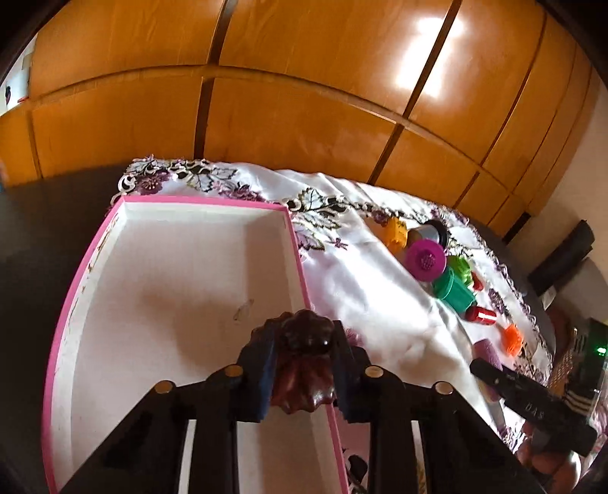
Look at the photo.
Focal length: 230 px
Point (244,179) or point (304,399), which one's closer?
Point (304,399).
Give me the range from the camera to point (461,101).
35.7 cm.
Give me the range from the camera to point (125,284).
15.8 cm.
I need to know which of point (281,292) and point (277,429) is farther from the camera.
Point (281,292).
